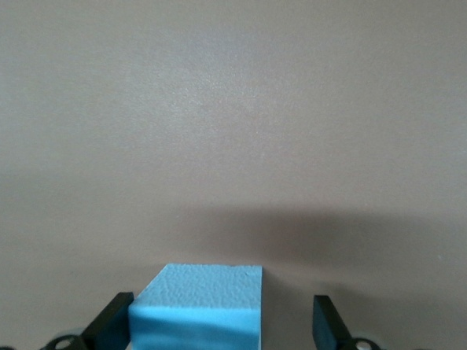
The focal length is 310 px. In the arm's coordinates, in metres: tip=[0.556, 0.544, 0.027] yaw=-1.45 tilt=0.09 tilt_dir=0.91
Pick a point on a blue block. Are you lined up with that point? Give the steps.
Blue block: pixel (194, 318)
Going straight down, the gripper lands at: (226, 300)
Gap right in the picture ≈ -0.011 m
Gap up in the picture ≈ 0.004 m
Picture right, in the arm's axes = (cos(yaw), sin(yaw)) = (cos(-1.45), sin(-1.45)) = (0.121, -0.993)
Picture up, in the arm's axes = (-sin(yaw), cos(yaw)) = (0.993, 0.121)
Move = gap right × picture right + gap up × picture up = -0.011 × (0.121, -0.993) + 0.004 × (0.993, 0.121) = (0.003, 0.011) m
New position = tip + move = (0.556, 0.544) + (0.003, 0.011) = (0.559, 0.555) m
Distance to move = √(0.003² + 0.011²) = 0.011 m
Lined up (within 0.02 m)? 0.011 < 0.02, so yes
